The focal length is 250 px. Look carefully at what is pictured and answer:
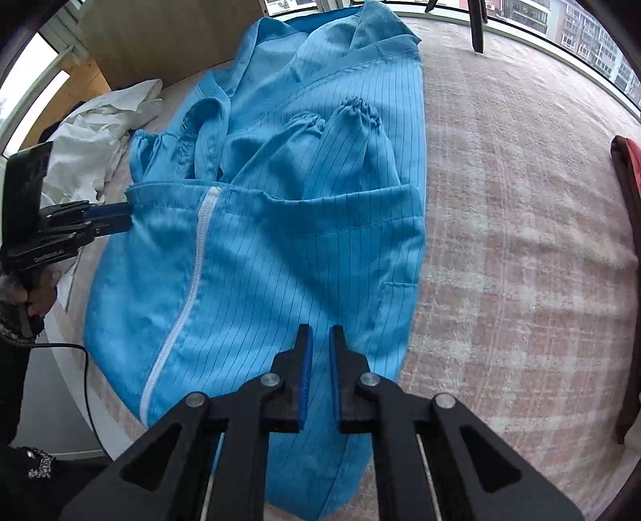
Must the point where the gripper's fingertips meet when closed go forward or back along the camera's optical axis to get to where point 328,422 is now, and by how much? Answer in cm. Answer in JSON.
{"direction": "back", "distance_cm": 2.7}

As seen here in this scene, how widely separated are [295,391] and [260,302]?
0.063 meters

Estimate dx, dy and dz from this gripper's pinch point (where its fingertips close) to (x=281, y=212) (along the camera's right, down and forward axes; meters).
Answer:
(-0.022, -0.066, 0.001)

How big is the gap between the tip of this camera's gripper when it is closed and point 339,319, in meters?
0.013

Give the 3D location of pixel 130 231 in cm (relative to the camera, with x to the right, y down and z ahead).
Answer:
(-16.2, -3.0, 16.4)

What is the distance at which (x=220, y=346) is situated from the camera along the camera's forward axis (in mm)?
127

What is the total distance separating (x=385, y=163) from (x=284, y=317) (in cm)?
10.0

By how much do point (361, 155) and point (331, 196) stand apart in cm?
3.2

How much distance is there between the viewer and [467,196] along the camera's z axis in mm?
152

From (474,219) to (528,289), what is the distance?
6.4 centimetres

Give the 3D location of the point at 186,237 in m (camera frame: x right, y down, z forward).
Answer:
(-0.088, -0.020, 0.146)

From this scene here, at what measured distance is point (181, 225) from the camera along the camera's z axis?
146 millimetres

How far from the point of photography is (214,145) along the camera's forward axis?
0.171 metres

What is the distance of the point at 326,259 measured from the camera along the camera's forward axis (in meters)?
0.126

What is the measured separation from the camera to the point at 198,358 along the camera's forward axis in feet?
0.419

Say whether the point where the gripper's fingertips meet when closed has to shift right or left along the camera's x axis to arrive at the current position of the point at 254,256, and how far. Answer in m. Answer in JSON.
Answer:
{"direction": "left", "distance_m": 0.038}

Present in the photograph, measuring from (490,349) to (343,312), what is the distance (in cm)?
10.0

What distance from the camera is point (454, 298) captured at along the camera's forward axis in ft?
0.453

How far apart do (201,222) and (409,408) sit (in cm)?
14.4

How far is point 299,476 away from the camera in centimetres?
9.5

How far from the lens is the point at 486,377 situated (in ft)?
0.389

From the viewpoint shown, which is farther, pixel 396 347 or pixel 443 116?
pixel 443 116

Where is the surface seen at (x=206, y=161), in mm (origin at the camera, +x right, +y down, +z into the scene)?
(-90, -84, 169)

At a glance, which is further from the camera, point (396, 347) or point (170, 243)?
point (170, 243)
